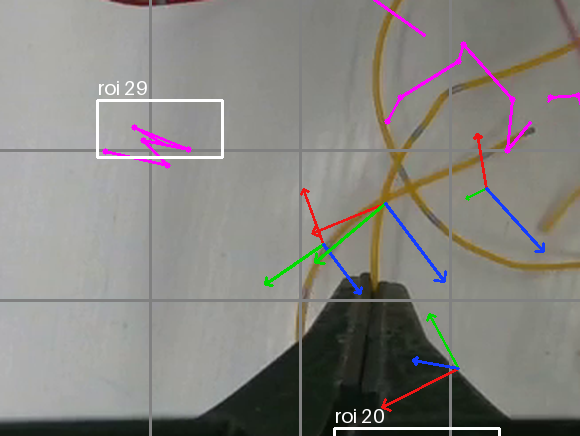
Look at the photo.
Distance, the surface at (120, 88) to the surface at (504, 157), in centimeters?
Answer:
~10.1 centimetres
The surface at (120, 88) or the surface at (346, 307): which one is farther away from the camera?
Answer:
the surface at (120, 88)
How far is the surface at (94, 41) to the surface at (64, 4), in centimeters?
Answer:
~1.2 centimetres
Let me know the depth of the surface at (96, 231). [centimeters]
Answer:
~19.5 centimetres
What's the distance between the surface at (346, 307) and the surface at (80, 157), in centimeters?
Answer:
~10.0 centimetres
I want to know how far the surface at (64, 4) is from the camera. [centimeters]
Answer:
~18.8 centimetres
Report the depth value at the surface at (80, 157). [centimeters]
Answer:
~19.3 centimetres
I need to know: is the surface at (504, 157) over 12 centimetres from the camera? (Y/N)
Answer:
Y
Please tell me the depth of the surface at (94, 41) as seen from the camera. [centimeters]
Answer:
~18.8 centimetres
